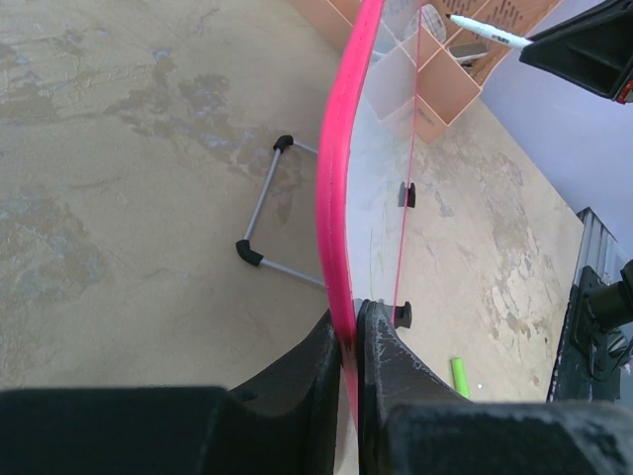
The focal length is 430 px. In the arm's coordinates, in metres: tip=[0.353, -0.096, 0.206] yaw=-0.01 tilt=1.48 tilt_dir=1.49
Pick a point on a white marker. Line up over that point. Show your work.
White marker: pixel (515, 42)
Spot straight below the gripper: (202, 421)
Gap right in the image ≈ 0.129 m
Gap up in the image ≈ 0.272 m
Image right, in the arm's axes = (cos(yaw), sin(yaw)) = (cos(-0.01), sin(-0.01)) = (1.000, -0.010)
Image up, in the arm's axes = (-sin(yaw), cos(yaw)) = (0.010, 1.000)
Move = gap right × image right + gap up × image up = 0.129 × (1.000, -0.010) + 0.272 × (0.010, 1.000) = (0.132, 0.271) m
Target = tip + move = (0.353, -0.096) + (0.132, 0.271) = (0.485, 0.175) m
Distance to move = √(0.132² + 0.271²) = 0.301 m
Lined up before moving (within 0.02 m)? 0.301 ≥ 0.02, so no
